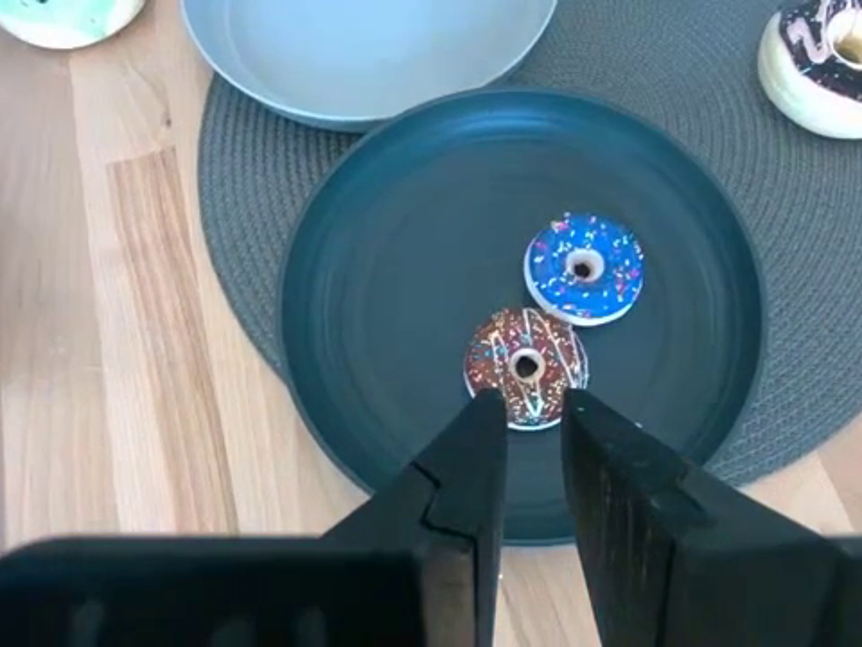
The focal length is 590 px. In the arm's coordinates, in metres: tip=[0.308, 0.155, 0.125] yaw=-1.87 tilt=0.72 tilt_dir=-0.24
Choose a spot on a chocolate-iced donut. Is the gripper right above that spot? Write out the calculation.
Chocolate-iced donut: pixel (852, 63)
Spot straight below the gripper: (533, 485)
Error right in the image ≈ 0.153 m
Error up in the image ≈ 0.189 m
Image right, in the arm's axes = (cos(yaw), sin(yaw)) = (cos(-1.87), sin(-1.87)) = (-0.295, -0.956)
Image up, in the arm's axes = (-sin(yaw), cos(yaw)) = (0.956, -0.295)
Move = error right · image right + error up · image up = 0.153 · (-0.295, -0.956) + 0.189 · (0.956, -0.295) = (0.136, -0.202) m
New position = tip + move = (0.308, 0.155) + (0.136, -0.202) = (0.444, -0.047) m
Length of the move = √(0.136² + (-0.202)²) = 0.244 m
Lined up (within 0.02 m)? 0.244 ≥ 0.02, so no
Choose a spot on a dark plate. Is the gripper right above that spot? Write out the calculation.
Dark plate: pixel (383, 270)
Spot straight below the gripper: (533, 485)
Error right in the image ≈ -0.063 m
Error up in the image ≈ 0.090 m
Image right, in the arm's axes = (cos(yaw), sin(yaw)) = (cos(-1.87), sin(-1.87)) = (-0.295, -0.956)
Image up, in the arm's axes = (-sin(yaw), cos(yaw)) = (0.956, -0.295)
Move = error right · image right + error up · image up = -0.063 · (-0.295, -0.956) + 0.090 · (0.956, -0.295) = (0.105, 0.034) m
New position = tip + move = (0.308, 0.155) + (0.105, 0.034) = (0.413, 0.189) m
Length of the move = √(0.105² + 0.034²) = 0.110 m
Lined up (within 0.02 m)? 0.110 ≥ 0.02, so no
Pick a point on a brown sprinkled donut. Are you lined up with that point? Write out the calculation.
Brown sprinkled donut: pixel (525, 365)
Spot straight below the gripper: (533, 485)
Error right in the image ≈ -0.002 m
Error up in the image ≈ 0.045 m
Image right, in the arm's axes = (cos(yaw), sin(yaw)) = (cos(-1.87), sin(-1.87)) = (-0.295, -0.956)
Image up, in the arm's axes = (-sin(yaw), cos(yaw)) = (0.956, -0.295)
Move = error right · image right + error up · image up = -0.002 · (-0.295, -0.956) + 0.045 · (0.956, -0.295) = (0.044, -0.011) m
New position = tip + move = (0.308, 0.155) + (0.044, -0.011) = (0.352, 0.144) m
Length of the move = √(0.044² + (-0.011)²) = 0.045 m
Lined up (within 0.02 m)? 0.045 ≥ 0.02, so no
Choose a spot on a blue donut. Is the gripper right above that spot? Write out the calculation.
Blue donut: pixel (582, 270)
Spot straight below the gripper: (533, 485)
Error right in the image ≈ 0.022 m
Error up in the image ≈ 0.087 m
Image right, in the arm's axes = (cos(yaw), sin(yaw)) = (cos(-1.87), sin(-1.87)) = (-0.295, -0.956)
Image up, in the arm's axes = (-sin(yaw), cos(yaw)) = (0.956, -0.295)
Move = error right · image right + error up · image up = 0.022 · (-0.295, -0.956) + 0.087 · (0.956, -0.295) = (0.077, -0.047) m
New position = tip + move = (0.308, 0.155) + (0.077, -0.047) = (0.385, 0.108) m
Length of the move = √(0.077² + (-0.047)²) = 0.090 m
Lined up (within 0.02 m)? 0.090 ≥ 0.02, so no
